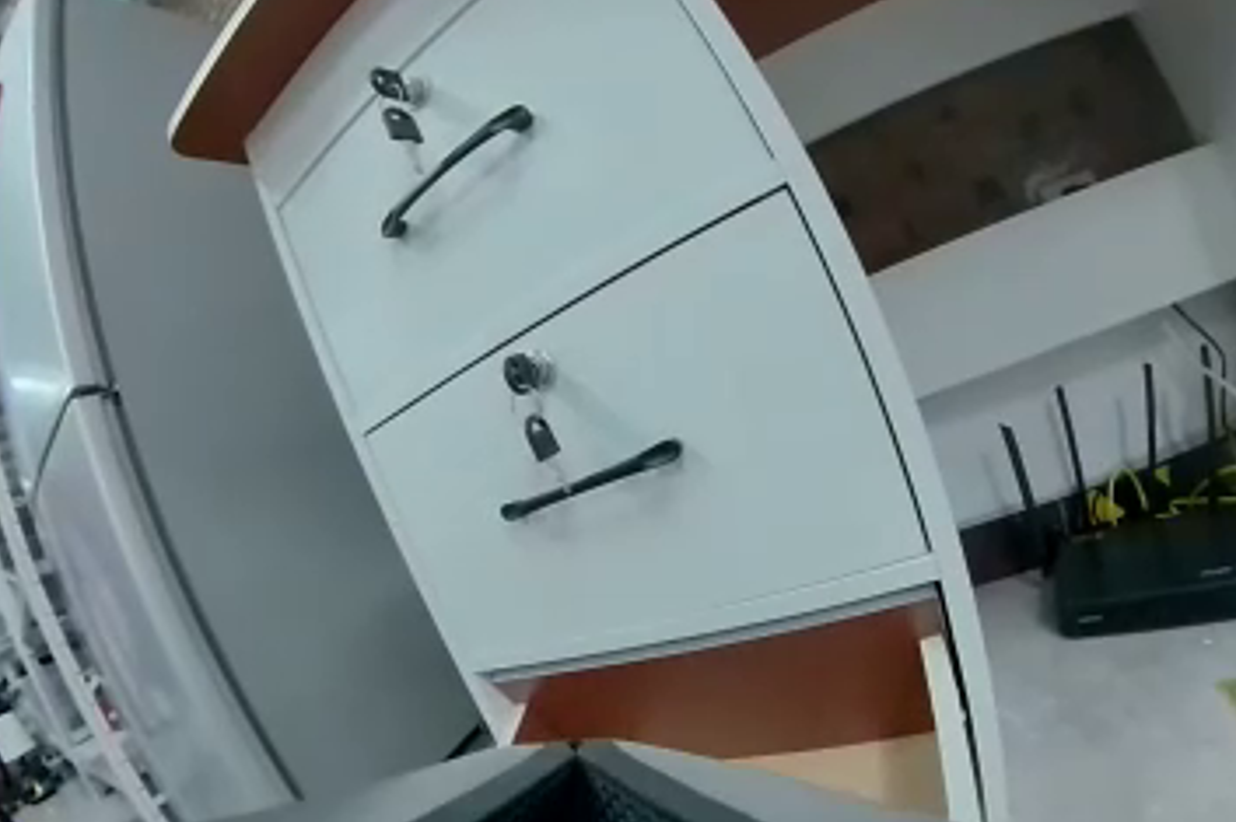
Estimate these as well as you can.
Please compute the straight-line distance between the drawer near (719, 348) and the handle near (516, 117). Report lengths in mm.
Roughly 149 mm
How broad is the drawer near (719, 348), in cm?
Roughly 17.7 cm
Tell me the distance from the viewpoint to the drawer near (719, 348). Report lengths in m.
Roughly 0.225 m
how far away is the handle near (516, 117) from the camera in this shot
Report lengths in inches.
Roughly 8.8 in
